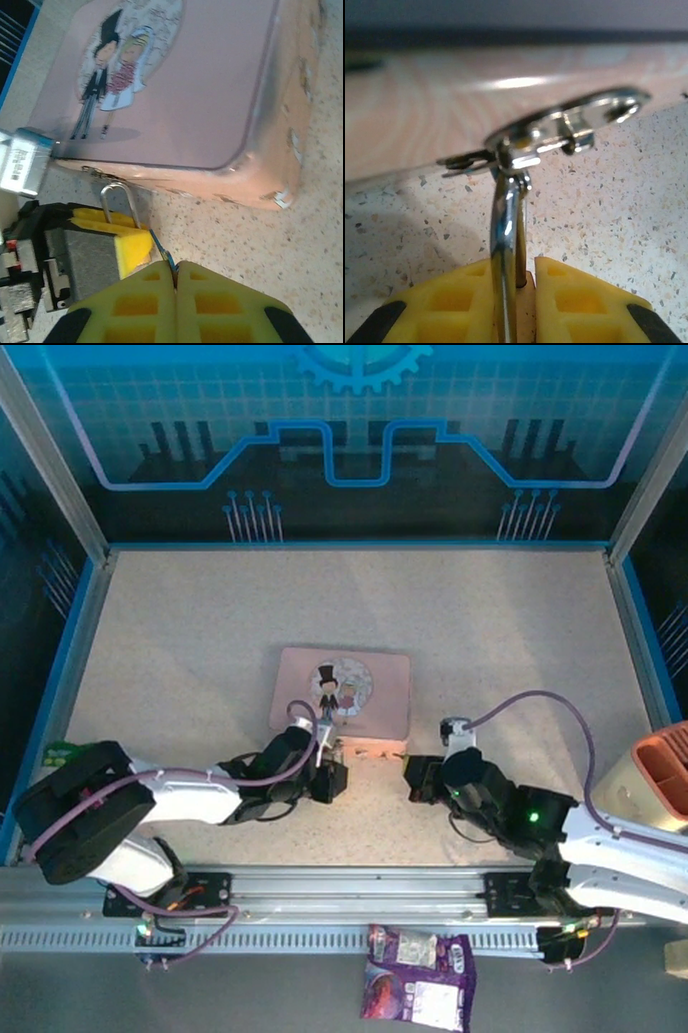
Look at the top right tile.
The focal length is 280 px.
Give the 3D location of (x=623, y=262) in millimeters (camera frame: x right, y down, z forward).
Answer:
(53, 45, 139)

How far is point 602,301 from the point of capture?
0.220ft

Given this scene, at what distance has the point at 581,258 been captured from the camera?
0.13 metres

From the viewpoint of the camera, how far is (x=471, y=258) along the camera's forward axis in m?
0.10

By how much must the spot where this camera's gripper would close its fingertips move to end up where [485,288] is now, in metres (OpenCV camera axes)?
(-0.007, -0.005, -0.024)

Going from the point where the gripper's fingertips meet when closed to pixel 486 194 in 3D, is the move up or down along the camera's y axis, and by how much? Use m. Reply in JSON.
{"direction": "up", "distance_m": 0.025}

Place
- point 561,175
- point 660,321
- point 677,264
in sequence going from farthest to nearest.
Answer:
1. point 677,264
2. point 561,175
3. point 660,321

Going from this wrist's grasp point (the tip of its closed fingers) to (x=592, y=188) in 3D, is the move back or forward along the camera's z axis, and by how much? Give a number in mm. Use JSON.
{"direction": "forward", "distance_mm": 43}

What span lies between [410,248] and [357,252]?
16 mm

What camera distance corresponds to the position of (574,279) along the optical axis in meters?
0.07

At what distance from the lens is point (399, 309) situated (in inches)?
2.35

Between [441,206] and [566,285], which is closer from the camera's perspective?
[566,285]

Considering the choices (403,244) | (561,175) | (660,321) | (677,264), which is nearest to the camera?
(660,321)

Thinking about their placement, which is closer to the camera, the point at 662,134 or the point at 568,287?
the point at 568,287

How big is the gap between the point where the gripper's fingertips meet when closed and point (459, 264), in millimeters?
20

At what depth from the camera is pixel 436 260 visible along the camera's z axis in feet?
0.31

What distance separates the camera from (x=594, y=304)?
71 millimetres

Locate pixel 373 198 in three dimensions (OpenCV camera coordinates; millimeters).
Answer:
(-46, 9, 88)

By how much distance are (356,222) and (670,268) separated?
15.8 centimetres

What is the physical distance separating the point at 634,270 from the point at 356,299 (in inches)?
4.86

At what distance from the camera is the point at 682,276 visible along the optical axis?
0.16 metres

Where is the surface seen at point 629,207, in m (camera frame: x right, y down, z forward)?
(0.059, 0.019, 0.147)

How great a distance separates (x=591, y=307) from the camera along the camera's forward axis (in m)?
0.07

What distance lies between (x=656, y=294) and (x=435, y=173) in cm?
13.0

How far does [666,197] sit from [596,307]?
0.12 m

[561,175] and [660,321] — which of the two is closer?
[660,321]
